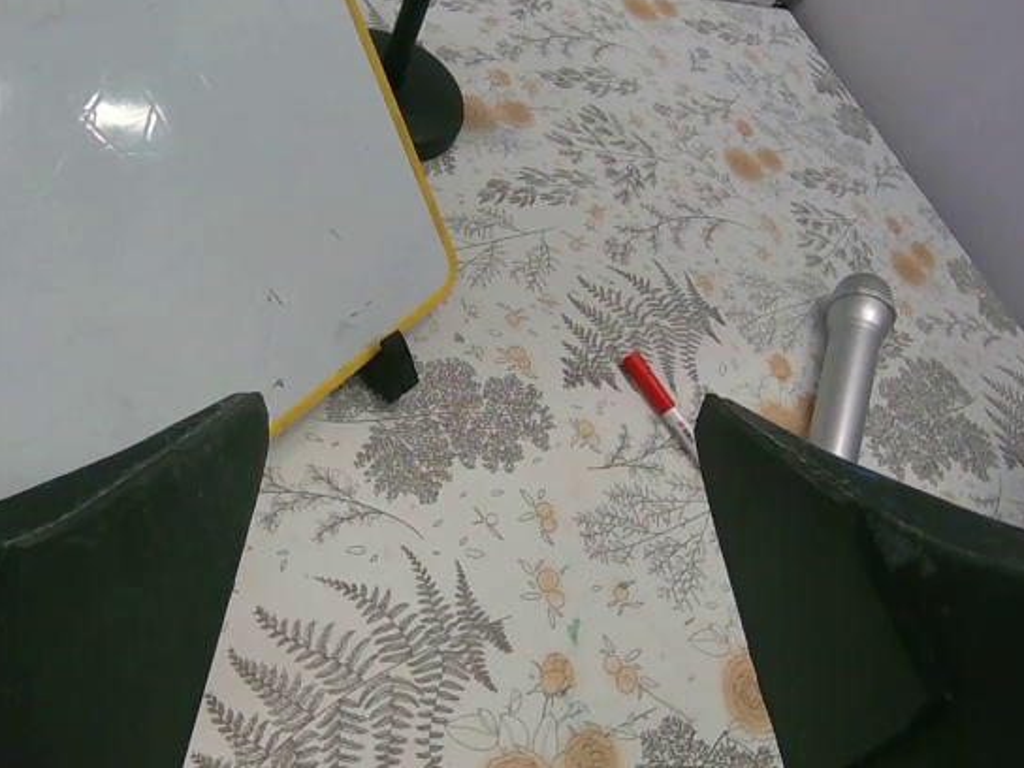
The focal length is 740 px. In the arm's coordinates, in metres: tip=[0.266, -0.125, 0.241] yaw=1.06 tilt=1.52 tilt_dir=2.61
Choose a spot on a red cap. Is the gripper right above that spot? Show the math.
Red cap: pixel (637, 368)
Where the gripper would land: (282, 648)
Error right in the picture ≈ 0.188 m
Error up in the picture ≈ 0.180 m
Picture right, in the arm's axes = (cos(yaw), sin(yaw)) = (cos(1.06), sin(1.06)) = (0.489, 0.872)
Picture up, in the arm's axes = (-sin(yaw), cos(yaw)) = (-0.872, 0.489)
Move = error right × picture right + error up × picture up = 0.188 × (0.489, 0.872) + 0.180 × (-0.872, 0.489) = (-0.065, 0.252) m
New position = tip + move = (0.266, -0.125) + (-0.065, 0.252) = (0.201, 0.127) m
Length of the move = √((-0.065)² + 0.252²) = 0.260 m
Lined up (within 0.02 m)? 0.260 ≥ 0.02, so no
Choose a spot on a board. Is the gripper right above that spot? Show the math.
Board: pixel (172, 211)
Where the gripper would land: (282, 648)
Error right in the picture ≈ -0.085 m
Error up in the picture ≈ 0.139 m
Picture right, in the arm's axes = (cos(yaw), sin(yaw)) = (cos(1.06), sin(1.06)) = (0.489, 0.872)
Picture up, in the arm's axes = (-sin(yaw), cos(yaw)) = (-0.872, 0.489)
Move = error right × picture right + error up × picture up = -0.085 × (0.489, 0.872) + 0.139 × (-0.872, 0.489) = (-0.163, -0.006) m
New position = tip + move = (0.266, -0.125) + (-0.163, -0.006) = (0.103, -0.131) m
Length of the move = √((-0.163)² + (-0.006)²) = 0.163 m
Lined up (within 0.02 m)? 0.163 ≥ 0.02, so no
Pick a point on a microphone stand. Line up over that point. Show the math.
Microphone stand: pixel (426, 91)
Where the gripper would land: (282, 648)
Error right in the picture ≈ 0.032 m
Error up in the picture ≈ 0.357 m
Picture right, in the arm's axes = (cos(yaw), sin(yaw)) = (cos(1.06), sin(1.06)) = (0.489, 0.872)
Picture up, in the arm's axes = (-sin(yaw), cos(yaw)) = (-0.872, 0.489)
Move = error right × picture right + error up × picture up = 0.032 × (0.489, 0.872) + 0.357 × (-0.872, 0.489) = (-0.296, 0.202) m
New position = tip + move = (0.266, -0.125) + (-0.296, 0.202) = (-0.030, 0.077) m
Length of the move = √((-0.296)² + 0.202²) = 0.358 m
Lined up to begin with (within 0.02 m)? 0.358 ≥ 0.02, so no
